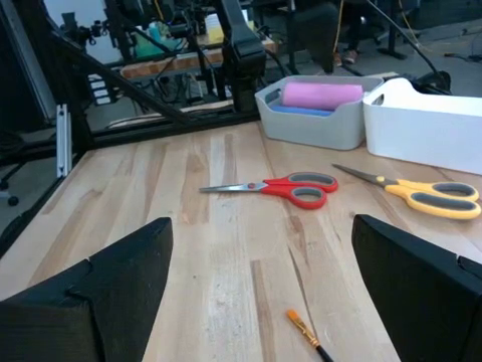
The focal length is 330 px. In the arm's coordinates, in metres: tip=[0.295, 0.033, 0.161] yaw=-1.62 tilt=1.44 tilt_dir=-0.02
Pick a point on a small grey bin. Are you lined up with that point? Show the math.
Small grey bin: pixel (333, 131)
Spot straight below the gripper: below the image
Error right in the image ≈ 0.112 m
Error up in the image ≈ 0.402 m
Image right, in the arm's axes = (cos(yaw), sin(yaw)) = (cos(-1.62), sin(-1.62)) = (-0.049, -0.999)
Image up, in the arm's axes = (-sin(yaw), cos(yaw)) = (0.999, -0.049)
Move = error right * image right + error up * image up = 0.112 * (-0.049, -0.999) + 0.402 * (0.999, -0.049) = (0.396, -0.132) m
New position = tip + move = (0.295, 0.033) + (0.396, -0.132) = (0.691, -0.099) m
Length of the move = sqrt(0.396^2 + (-0.132)^2) = 0.417 m
Lined up (within 0.02 m)? 0.417 >= 0.02, so no
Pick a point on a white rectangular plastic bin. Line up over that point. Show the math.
White rectangular plastic bin: pixel (452, 132)
Spot straight below the gripper: below the image
Error right in the image ≈ 0.234 m
Error up in the image ≈ 0.297 m
Image right, in the arm's axes = (cos(yaw), sin(yaw)) = (cos(-1.62), sin(-1.62)) = (-0.049, -0.999)
Image up, in the arm's axes = (-sin(yaw), cos(yaw)) = (0.999, -0.049)
Move = error right * image right + error up * image up = 0.234 * (-0.049, -0.999) + 0.297 * (0.999, -0.049) = (0.285, -0.248) m
New position = tip + move = (0.295, 0.033) + (0.285, -0.248) = (0.580, -0.215) m
Length of the move = sqrt(0.285^2 + (-0.248)^2) = 0.378 m
Already lined up (within 0.02 m)? 0.378 >= 0.02, so no
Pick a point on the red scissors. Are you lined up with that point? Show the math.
Red scissors: pixel (302, 184)
Spot straight below the gripper: below the image
Error right in the image ≈ 0.042 m
Error up in the image ≈ 0.297 m
Image right, in the arm's axes = (cos(yaw), sin(yaw)) = (cos(-1.62), sin(-1.62)) = (-0.049, -0.999)
Image up, in the arm's axes = (-sin(yaw), cos(yaw)) = (0.999, -0.049)
Move = error right * image right + error up * image up = 0.042 * (-0.049, -0.999) + 0.297 * (0.999, -0.049) = (0.295, -0.057) m
New position = tip + move = (0.295, 0.033) + (0.295, -0.057) = (0.590, -0.024) m
Length of the move = sqrt(0.295^2 + (-0.057)^2) = 0.300 m
Lined up (within 0.02 m)? 0.300 >= 0.02, so no
